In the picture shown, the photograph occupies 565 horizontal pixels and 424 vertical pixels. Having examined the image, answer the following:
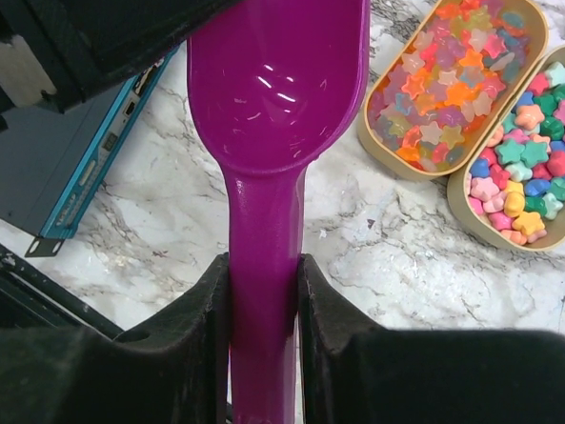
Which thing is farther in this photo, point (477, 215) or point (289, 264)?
point (477, 215)

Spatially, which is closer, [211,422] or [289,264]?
[211,422]

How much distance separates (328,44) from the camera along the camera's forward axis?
0.114 meters

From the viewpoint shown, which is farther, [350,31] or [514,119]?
[514,119]

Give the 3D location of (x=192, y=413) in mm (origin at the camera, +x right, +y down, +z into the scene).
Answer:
(-16, 36, 67)

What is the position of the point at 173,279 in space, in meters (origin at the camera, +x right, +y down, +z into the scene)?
(-0.101, 0.063, 0.347)

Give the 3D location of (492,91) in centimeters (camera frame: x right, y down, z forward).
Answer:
(19.0, -10.9, 33.5)

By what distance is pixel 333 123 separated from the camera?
0.117m

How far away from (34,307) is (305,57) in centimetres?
35.4

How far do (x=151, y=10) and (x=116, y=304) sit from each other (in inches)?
12.26

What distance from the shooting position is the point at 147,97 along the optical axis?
1.186 feet

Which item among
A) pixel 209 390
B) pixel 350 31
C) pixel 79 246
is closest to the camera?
pixel 209 390

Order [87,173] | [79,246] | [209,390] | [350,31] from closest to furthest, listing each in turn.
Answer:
[209,390] < [350,31] < [87,173] < [79,246]

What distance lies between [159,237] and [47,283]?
11.4 centimetres

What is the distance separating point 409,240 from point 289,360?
24.6 cm

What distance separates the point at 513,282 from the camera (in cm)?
34.6

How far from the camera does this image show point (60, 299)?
0.347 m

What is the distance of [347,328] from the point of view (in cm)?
8.1

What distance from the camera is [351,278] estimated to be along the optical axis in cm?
34.6

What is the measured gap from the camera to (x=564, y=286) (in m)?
0.345

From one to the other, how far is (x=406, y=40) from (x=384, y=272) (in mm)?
230

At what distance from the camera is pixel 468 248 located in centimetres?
34.9

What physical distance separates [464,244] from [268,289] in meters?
0.283
